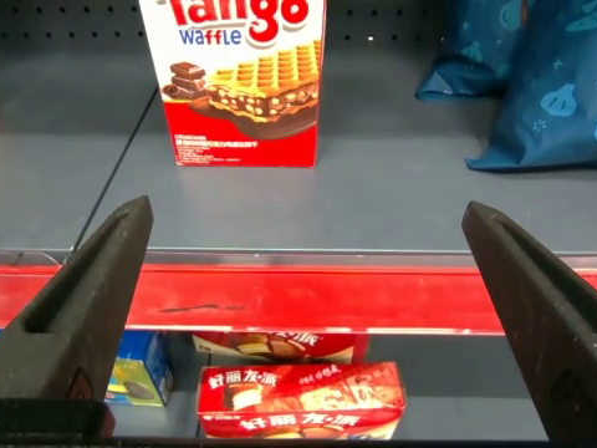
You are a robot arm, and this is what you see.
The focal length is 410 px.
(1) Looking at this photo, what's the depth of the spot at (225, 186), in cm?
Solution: 27.2 centimeters
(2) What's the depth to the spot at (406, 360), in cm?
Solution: 62.6 centimeters
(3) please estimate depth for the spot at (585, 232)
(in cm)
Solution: 24.4 centimeters
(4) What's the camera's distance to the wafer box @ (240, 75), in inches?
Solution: 9.4 inches
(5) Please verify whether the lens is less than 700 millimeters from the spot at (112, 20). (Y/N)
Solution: Y
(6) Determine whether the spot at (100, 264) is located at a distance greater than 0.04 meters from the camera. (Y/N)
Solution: Y
